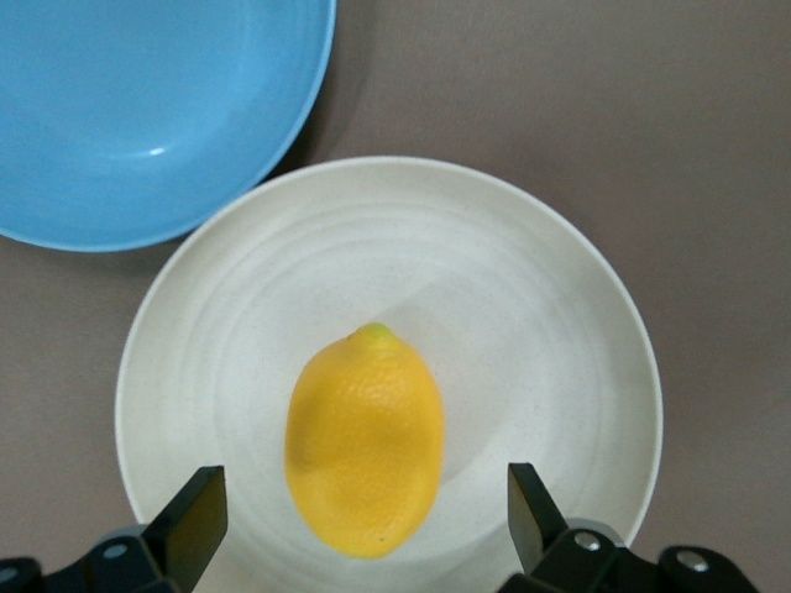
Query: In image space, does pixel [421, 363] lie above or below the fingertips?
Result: above
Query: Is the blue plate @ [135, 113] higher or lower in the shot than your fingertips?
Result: higher
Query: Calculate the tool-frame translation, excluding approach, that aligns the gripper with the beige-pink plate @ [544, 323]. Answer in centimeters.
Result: right: 7.4 cm, up: 4.4 cm
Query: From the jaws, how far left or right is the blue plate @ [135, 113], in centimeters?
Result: left: 9.9 cm
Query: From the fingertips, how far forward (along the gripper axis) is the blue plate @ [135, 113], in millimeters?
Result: 52 mm
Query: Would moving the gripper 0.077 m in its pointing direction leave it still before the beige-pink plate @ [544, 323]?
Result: no
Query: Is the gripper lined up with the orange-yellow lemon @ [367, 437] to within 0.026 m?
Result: yes
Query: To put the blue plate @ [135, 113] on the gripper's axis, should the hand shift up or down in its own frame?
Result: up
